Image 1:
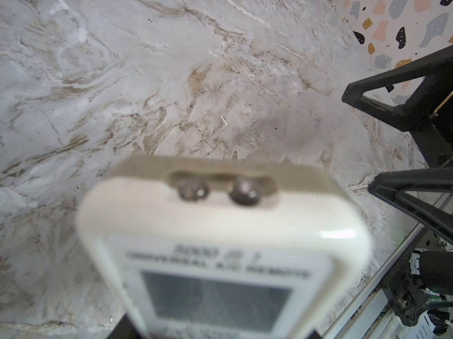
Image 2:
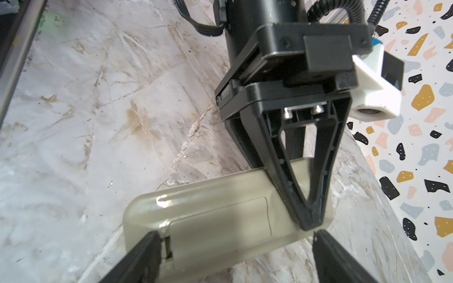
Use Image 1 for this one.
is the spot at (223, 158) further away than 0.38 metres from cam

no

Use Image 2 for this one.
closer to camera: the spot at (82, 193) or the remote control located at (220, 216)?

The nearer one is the remote control located at (220, 216).

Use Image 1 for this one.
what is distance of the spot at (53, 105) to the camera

Its depth is about 0.200 metres.

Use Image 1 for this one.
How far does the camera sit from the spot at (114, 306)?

About 0.171 metres.

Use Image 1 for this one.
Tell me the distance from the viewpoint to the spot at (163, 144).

It's roughly 0.240 metres from the lens.

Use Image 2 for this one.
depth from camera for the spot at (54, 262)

I'd estimate 0.154 metres.

